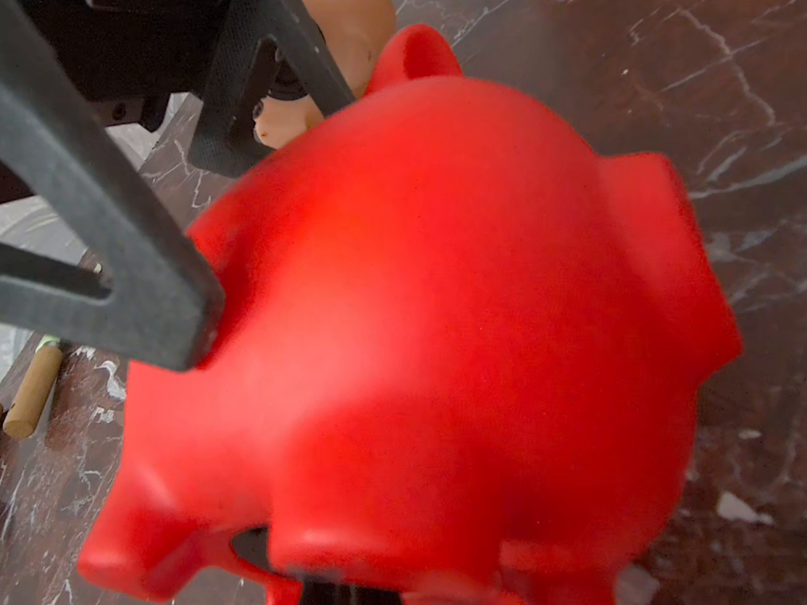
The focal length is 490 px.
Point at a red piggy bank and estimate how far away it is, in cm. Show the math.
Pixel: (435, 405)
Edge pixels: (353, 583), (529, 98)
Size in pixels = sqrt((529 - 353)^2 + (583 - 98)^2) = 516 px
Physical size: about 7.9 cm
Distance from the camera = focal length * physical size / size in pixels = 490 * 7.9 / 516 = 7.5 cm
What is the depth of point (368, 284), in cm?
7.3
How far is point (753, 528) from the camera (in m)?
0.098
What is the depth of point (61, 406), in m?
0.389
